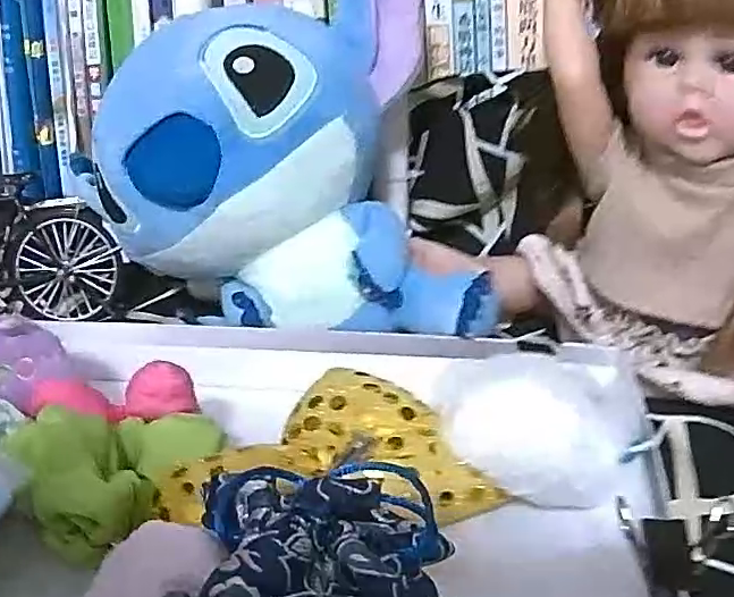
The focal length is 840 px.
camera-to-pixel (627, 304) distance: 0.380 metres
pixel (127, 195) depth estimate: 0.372 metres
farther of pixel (553, 184) and pixel (22, 400): pixel (553, 184)
